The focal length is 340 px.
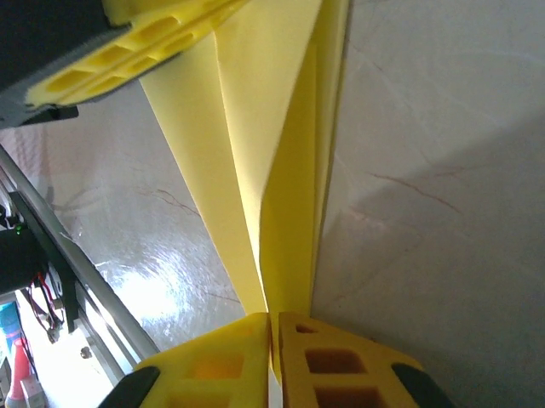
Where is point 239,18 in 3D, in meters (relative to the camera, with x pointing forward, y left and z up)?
(0.084, 0.007, 0.048)

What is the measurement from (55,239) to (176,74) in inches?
10.11

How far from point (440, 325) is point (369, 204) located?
2.8 cm

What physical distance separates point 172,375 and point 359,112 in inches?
2.49

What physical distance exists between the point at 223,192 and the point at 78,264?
0.211 metres

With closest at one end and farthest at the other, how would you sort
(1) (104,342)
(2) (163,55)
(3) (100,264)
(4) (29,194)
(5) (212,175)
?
(2) (163,55) < (5) (212,175) < (3) (100,264) < (1) (104,342) < (4) (29,194)

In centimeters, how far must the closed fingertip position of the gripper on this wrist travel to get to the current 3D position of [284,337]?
1.9

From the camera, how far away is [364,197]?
0.073 metres

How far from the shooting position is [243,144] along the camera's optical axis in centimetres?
9.4

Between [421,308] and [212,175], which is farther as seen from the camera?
[212,175]

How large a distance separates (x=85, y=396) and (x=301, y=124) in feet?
1.266

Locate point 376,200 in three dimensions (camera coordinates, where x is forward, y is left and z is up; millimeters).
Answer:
(71, -23, 1)

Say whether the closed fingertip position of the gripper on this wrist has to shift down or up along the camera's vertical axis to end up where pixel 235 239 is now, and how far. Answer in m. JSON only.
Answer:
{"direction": "up", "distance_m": 0.024}

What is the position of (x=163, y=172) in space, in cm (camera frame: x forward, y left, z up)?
(13.4, 4.2, 1.3)

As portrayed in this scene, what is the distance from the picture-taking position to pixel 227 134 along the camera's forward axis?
10.2cm

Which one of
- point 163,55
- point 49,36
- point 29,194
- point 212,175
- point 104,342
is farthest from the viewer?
point 29,194

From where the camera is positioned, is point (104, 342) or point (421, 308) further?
point (104, 342)

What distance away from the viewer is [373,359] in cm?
6.5

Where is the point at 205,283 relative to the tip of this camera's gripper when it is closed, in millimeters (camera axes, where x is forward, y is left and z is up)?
(35, 26, 5)

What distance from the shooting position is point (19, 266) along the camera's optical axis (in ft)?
1.030

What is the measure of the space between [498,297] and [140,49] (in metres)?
0.085

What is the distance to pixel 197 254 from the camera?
0.420 feet

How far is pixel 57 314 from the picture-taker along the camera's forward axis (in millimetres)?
315

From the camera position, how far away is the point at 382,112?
0.216 ft

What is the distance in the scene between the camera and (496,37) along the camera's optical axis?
0.051 m

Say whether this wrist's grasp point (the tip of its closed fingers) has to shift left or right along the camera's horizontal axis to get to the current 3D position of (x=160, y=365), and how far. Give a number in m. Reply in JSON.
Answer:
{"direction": "left", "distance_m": 0.023}

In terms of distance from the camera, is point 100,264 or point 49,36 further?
point 100,264
